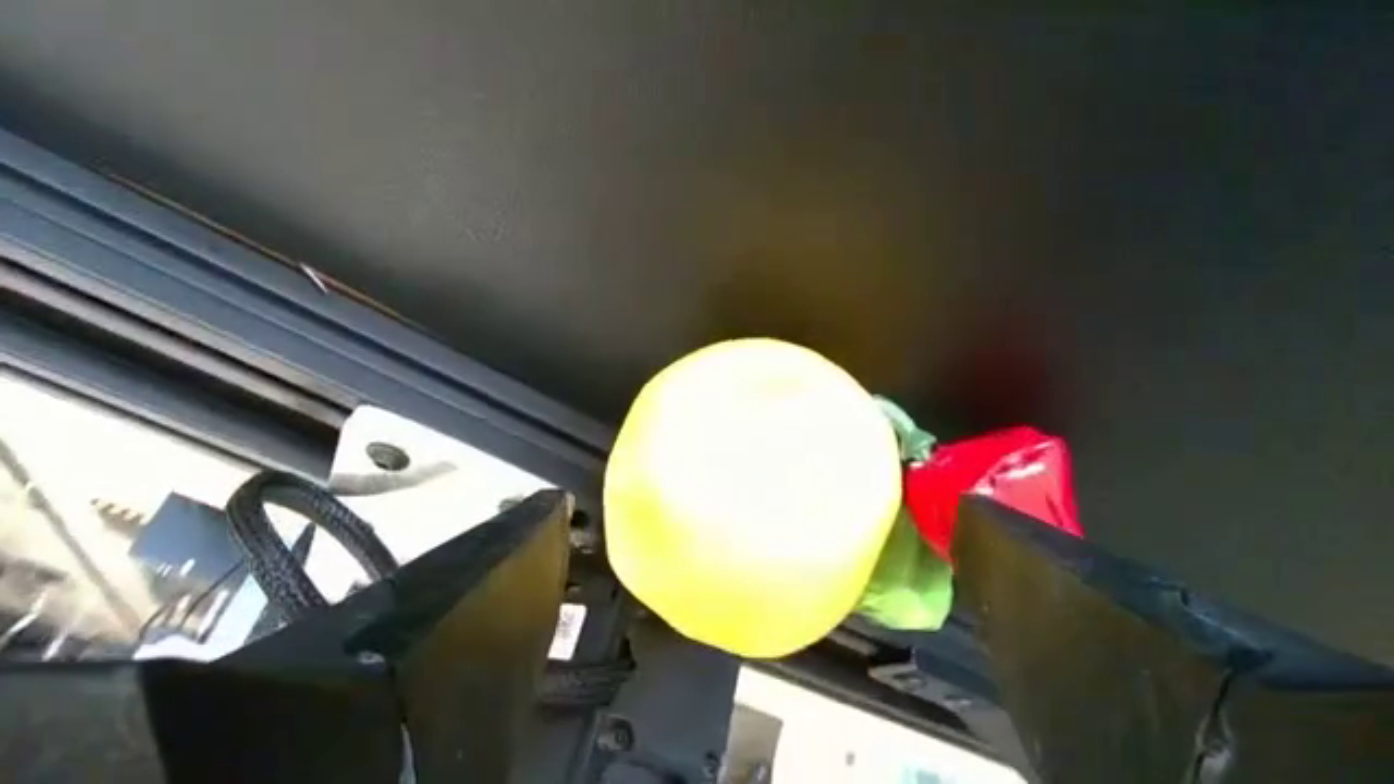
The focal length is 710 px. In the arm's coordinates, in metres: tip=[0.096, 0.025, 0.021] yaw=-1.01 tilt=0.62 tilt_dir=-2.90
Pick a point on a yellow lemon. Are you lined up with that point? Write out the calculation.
Yellow lemon: pixel (752, 471)
Going straight down, the gripper lands at: (770, 512)
Gap right in the image ≈ -0.005 m
Gap up in the image ≈ 0.004 m
Image right, in the arm's axes = (cos(yaw), sin(yaw)) = (cos(-1.01), sin(-1.01)) = (0.532, -0.847)
Image up, in the arm's axes = (-sin(yaw), cos(yaw)) = (0.847, 0.532)
Move = gap right × image right + gap up × image up = -0.005 × (0.532, -0.847) + 0.004 × (0.847, 0.532) = (0.001, 0.006) m
New position = tip + move = (0.096, 0.025) + (0.001, 0.006) = (0.097, 0.031) m
Length of the move = √(0.001² + 0.006²) = 0.006 m
Lined up (within 0.02 m)? 0.006 < 0.02, so yes
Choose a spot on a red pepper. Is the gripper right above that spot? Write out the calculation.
Red pepper: pixel (1009, 467)
Going straight down, the gripper lands at: (770, 512)
Gap right in the image ≈ 0.040 m
Gap up in the image ≈ -0.010 m (measured in the arm's xy plane; from this camera angle, the point appears above the landing spot)
Image right, in the arm's axes = (cos(yaw), sin(yaw)) = (cos(-1.01), sin(-1.01)) = (0.532, -0.847)
Image up, in the arm's axes = (-sin(yaw), cos(yaw)) = (0.847, 0.532)
Move = gap right × image right + gap up × image up = 0.040 × (0.532, -0.847) + (-0.010) × (0.847, 0.532) = (0.013, -0.039) m
New position = tip + move = (0.096, 0.025) + (0.013, -0.039) = (0.109, -0.014) m
Length of the move = √(0.013² + (-0.039)²) = 0.041 m
Lined up (within 0.02 m)? 0.041 ≥ 0.02, so no
